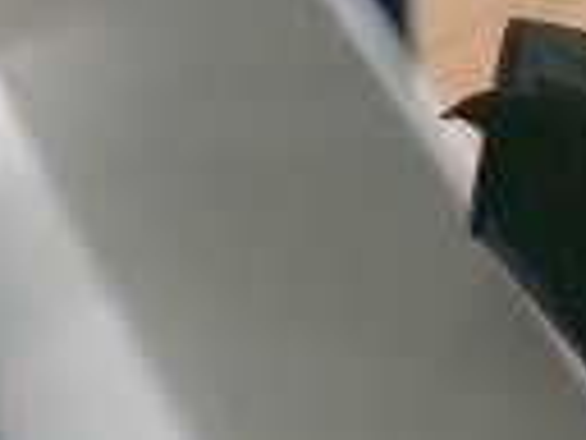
How far away does the spot at (203, 341) sit from the point where this was shot, in cm? A rough figure will do. Digits only.
23
what is distance between the spot at (34, 116) and the wall at (208, 6)
(in cm) A rough figure will do. Digits only.
9
Which is more close to camera, the spot at (153, 359) or the wall at (208, 6)?
wall at (208, 6)
